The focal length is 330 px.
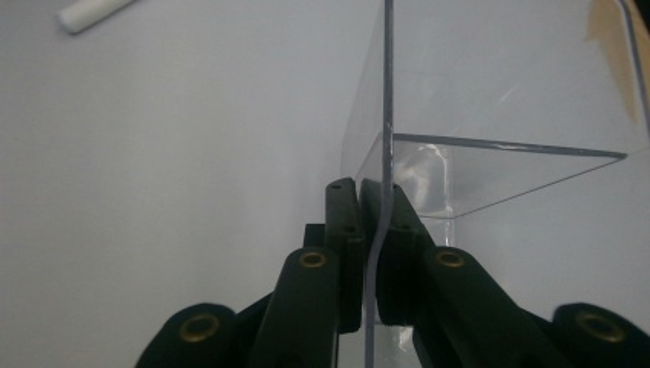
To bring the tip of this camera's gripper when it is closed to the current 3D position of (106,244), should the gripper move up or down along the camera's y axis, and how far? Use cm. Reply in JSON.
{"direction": "down", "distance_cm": 2.6}

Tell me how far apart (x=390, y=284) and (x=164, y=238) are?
148 millimetres

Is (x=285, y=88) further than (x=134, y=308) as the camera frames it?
Yes

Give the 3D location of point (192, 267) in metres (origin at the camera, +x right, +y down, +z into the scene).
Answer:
(-0.072, 0.046, 0.181)

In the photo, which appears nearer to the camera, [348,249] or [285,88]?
[348,249]

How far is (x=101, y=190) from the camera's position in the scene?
18.3 centimetres

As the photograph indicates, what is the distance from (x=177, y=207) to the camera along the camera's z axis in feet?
0.619

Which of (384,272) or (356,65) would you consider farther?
(356,65)

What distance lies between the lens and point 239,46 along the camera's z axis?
23.0cm

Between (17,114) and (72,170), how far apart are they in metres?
0.046

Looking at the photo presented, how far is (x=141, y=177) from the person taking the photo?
7.47 inches

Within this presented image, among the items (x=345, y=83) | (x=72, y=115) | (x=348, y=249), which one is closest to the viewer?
(x=348, y=249)

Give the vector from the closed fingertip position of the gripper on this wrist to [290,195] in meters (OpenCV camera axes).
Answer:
(-0.030, 0.001, 0.092)

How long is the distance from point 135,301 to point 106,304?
1.3cm

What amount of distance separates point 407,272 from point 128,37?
0.762 feet

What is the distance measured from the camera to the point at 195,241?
0.185 metres

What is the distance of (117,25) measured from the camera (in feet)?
0.707

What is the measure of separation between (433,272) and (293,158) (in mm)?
157

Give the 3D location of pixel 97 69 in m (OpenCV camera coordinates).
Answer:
(-0.140, -0.070, 0.204)

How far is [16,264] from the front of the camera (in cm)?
16.4

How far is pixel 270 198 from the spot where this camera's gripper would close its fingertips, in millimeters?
98

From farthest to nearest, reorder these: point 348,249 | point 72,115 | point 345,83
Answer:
1. point 345,83
2. point 72,115
3. point 348,249

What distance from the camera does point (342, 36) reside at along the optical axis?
251 mm

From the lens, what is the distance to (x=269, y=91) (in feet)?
0.735

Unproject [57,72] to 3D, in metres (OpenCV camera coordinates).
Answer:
(-0.160, -0.066, 0.198)

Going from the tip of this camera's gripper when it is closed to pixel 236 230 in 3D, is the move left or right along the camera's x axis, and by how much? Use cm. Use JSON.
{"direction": "left", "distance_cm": 5.9}
